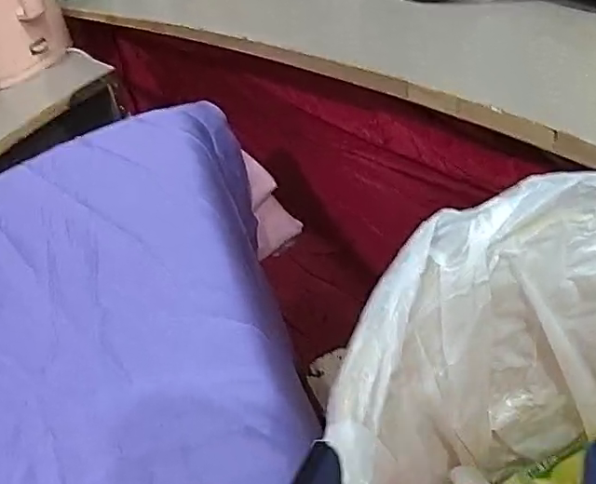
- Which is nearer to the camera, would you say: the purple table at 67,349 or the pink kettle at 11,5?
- Should be the purple table.
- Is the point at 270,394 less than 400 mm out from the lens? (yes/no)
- Yes.
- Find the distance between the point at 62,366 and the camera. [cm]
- Looks like 30.4 cm.
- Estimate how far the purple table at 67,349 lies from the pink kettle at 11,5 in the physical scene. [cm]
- Looks like 64.2 cm.
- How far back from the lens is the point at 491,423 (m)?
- Somewhere near 0.329 m.
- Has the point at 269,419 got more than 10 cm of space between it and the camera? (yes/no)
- Yes.
